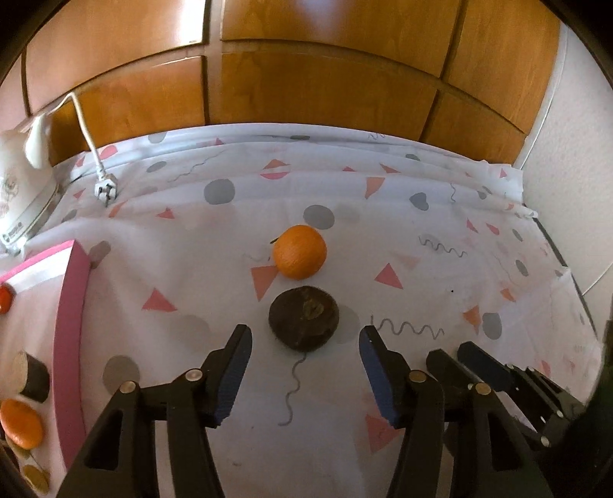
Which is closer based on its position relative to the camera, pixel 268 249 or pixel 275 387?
pixel 275 387

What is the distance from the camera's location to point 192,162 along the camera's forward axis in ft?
0.827

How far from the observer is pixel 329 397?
0.406ft

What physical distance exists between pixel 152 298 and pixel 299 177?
6.71 inches

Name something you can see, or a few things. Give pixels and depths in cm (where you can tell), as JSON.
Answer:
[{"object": "patterned cloth", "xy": [421, 237], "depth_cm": 22.6}, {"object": "orange fruit", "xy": [21, 423]}, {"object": "pink-rimmed tray", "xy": [71, 325]}, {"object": "dark brown round fruit", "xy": [304, 323], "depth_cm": 13.2}]

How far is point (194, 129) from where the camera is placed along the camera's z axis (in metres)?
0.266

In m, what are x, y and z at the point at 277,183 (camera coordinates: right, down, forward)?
(-0.026, -0.080, 0.217)

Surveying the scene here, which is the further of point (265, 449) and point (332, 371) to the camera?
point (332, 371)

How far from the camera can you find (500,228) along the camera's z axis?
0.901 feet

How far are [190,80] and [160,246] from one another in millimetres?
256

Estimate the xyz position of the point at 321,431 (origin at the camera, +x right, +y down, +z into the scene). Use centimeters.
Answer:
(0.9, 9.3, 11.0)

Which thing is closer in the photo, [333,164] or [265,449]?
[265,449]

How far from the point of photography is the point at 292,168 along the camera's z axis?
0.865 feet

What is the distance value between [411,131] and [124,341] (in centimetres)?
49.4

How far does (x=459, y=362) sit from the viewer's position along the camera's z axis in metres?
0.144

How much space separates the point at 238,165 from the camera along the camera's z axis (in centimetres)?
25.4

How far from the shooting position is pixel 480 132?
34.6 cm

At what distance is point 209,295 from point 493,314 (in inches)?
9.92
